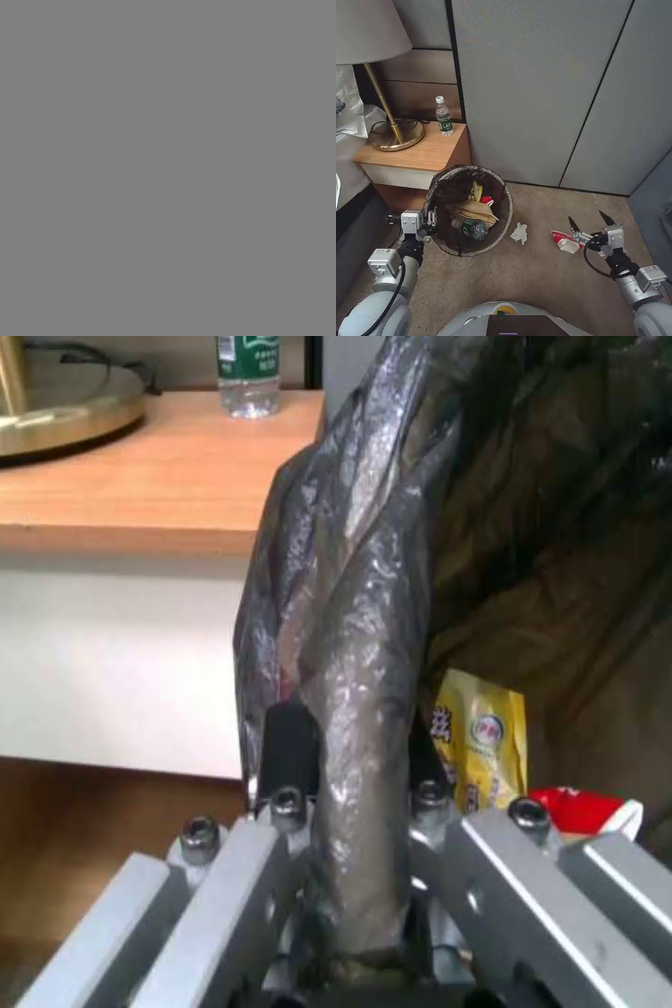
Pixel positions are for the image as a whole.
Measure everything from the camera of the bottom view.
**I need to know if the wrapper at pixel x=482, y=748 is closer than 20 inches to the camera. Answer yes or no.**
yes

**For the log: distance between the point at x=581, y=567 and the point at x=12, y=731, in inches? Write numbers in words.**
fifteen inches

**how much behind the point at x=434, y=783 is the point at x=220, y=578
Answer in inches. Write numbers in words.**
six inches

